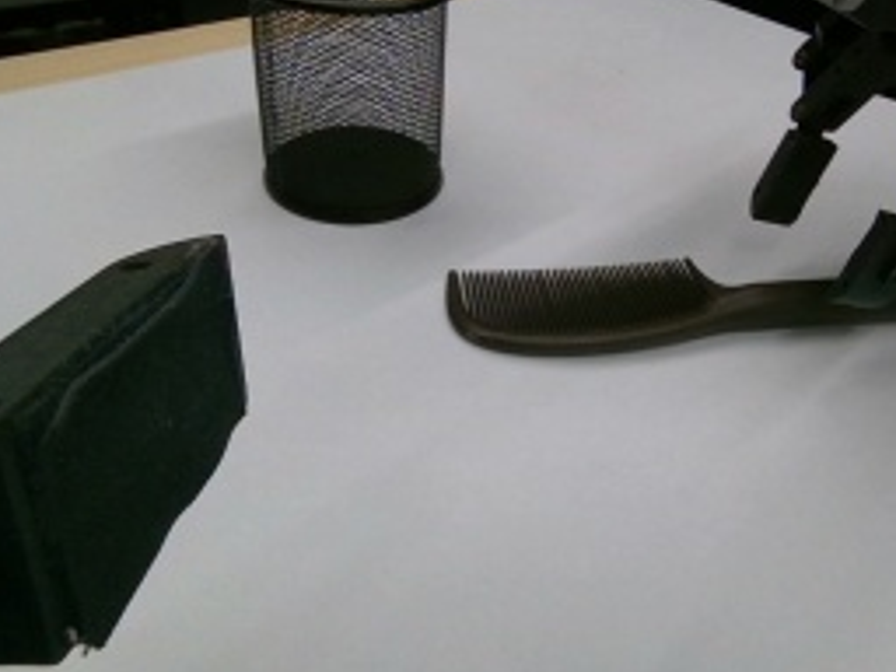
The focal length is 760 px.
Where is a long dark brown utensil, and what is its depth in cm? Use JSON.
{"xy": [638, 306], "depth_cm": 30.4}
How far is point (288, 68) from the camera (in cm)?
29.6
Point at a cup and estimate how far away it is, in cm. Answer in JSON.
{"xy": [369, 176], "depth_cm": 32.7}
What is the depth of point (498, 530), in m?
0.221
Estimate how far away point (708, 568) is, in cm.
22.0
